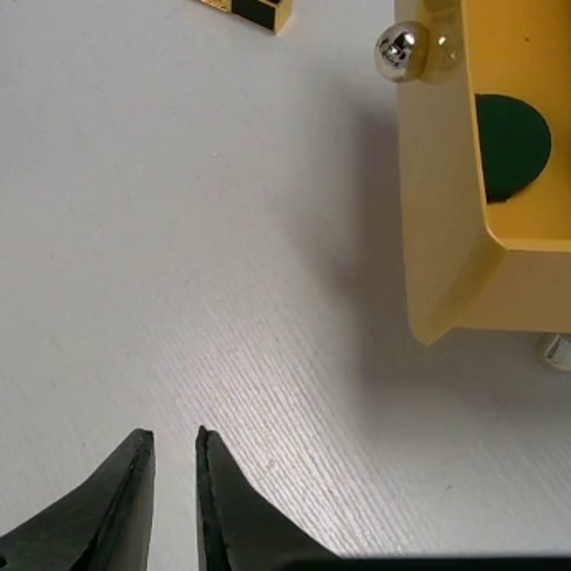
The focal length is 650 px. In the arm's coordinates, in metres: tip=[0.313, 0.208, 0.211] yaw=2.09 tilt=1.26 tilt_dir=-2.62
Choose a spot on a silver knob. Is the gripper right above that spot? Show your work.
Silver knob: pixel (396, 48)
Going straight down, the gripper lands at: (191, 544)
Gap right in the picture ≈ 0.082 m
Gap up in the picture ≈ 0.176 m
Picture right, in the arm's axes = (cos(yaw), sin(yaw)) = (cos(2.09), sin(2.09)) = (-0.496, 0.868)
Picture up, in the arm's axes = (-sin(yaw), cos(yaw)) = (-0.868, -0.496)
Move = gap right * picture right + gap up * picture up = 0.082 * (-0.496, 0.868) + 0.176 * (-0.868, -0.496) = (-0.193, -0.016) m
New position = tip + move = (0.313, 0.208) + (-0.193, -0.016) = (0.120, 0.192) m
Distance to move = sqrt((-0.193)^2 + (-0.016)^2) = 0.194 m
Lined up (within 0.02 m)? 0.194 >= 0.02, so no
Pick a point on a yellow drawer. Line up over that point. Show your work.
Yellow drawer: pixel (447, 215)
Going straight down, the gripper lands at: (191, 544)
Gap right in the picture ≈ 0.092 m
Gap up in the picture ≈ 0.096 m
Picture right, in the arm's axes = (cos(yaw), sin(yaw)) = (cos(2.09), sin(2.09)) = (-0.496, 0.868)
Picture up, in the arm's axes = (-sin(yaw), cos(yaw)) = (-0.868, -0.496)
Move = gap right * picture right + gap up * picture up = 0.092 * (-0.496, 0.868) + 0.096 * (-0.868, -0.496) = (-0.129, 0.032) m
New position = tip + move = (0.313, 0.208) + (-0.129, 0.032) = (0.184, 0.240) m
Distance to move = sqrt((-0.129)^2 + 0.032^2) = 0.133 m
Lined up already (within 0.02 m)? 0.133 >= 0.02, so no
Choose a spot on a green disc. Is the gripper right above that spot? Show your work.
Green disc: pixel (510, 139)
Going straight down, the gripper lands at: (191, 544)
Gap right in the picture ≈ 0.139 m
Gap up in the picture ≈ 0.158 m
Picture right, in the arm's axes = (cos(yaw), sin(yaw)) = (cos(2.09), sin(2.09)) = (-0.496, 0.868)
Picture up, in the arm's axes = (-sin(yaw), cos(yaw)) = (-0.868, -0.496)
Move = gap right * picture right + gap up * picture up = 0.139 * (-0.496, 0.868) + 0.158 * (-0.868, -0.496) = (-0.206, 0.042) m
New position = tip + move = (0.313, 0.208) + (-0.206, 0.042) = (0.107, 0.250) m
Distance to move = sqrt((-0.206)^2 + 0.042^2) = 0.210 m
Lined up (within 0.02 m)? 0.210 >= 0.02, so no
